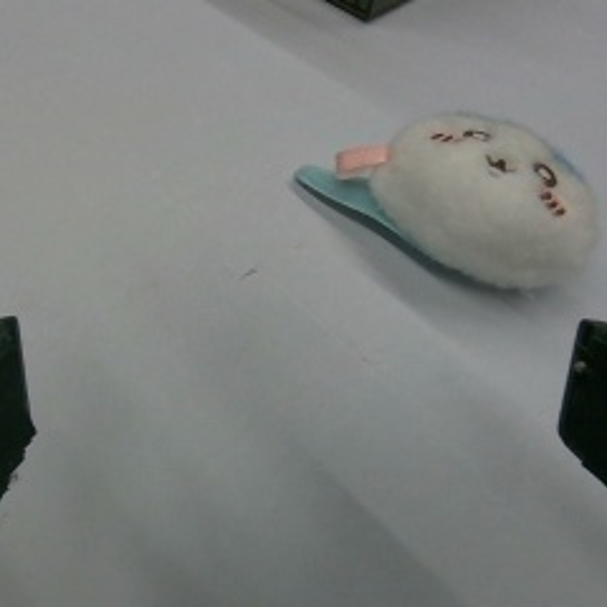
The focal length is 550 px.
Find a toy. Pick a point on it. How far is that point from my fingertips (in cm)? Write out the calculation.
Where the fingertips would meet: pixel (290, 334), depth ~ 11.2 cm
Toy: pixel (484, 196), depth ~ 14.3 cm
Forward = object depth - fingertip depth = 14.3 - 11.2 = 3.1 cm
Right of the fingertips ~ 5.3 cm
Down from the fingertips ~ -3.4 cm
Distance = sqrt(forward**2 + right**2 + down**2) = sqrt(3.1**2 + 5.3**2 + (-3.4)**2) = 7.0 cm
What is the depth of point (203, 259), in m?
0.166
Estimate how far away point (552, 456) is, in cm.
13.7
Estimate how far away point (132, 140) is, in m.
0.194
